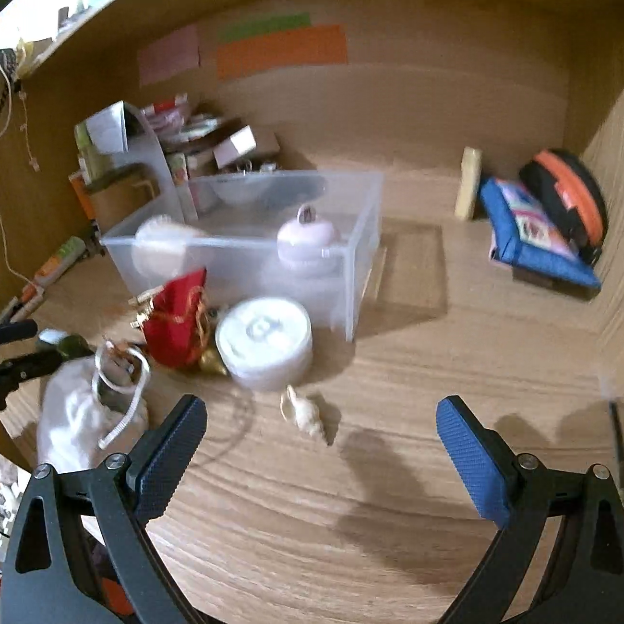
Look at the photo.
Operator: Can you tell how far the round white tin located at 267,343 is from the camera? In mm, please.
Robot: Looks like 184 millimetres.
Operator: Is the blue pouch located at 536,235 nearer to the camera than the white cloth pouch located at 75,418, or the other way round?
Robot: The white cloth pouch, it seems.
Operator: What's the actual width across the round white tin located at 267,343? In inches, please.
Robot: 2.5 inches, roughly.
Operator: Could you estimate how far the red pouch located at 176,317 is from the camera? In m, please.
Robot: 0.200 metres, roughly.
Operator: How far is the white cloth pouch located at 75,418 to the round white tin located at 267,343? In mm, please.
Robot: Around 132 millimetres.
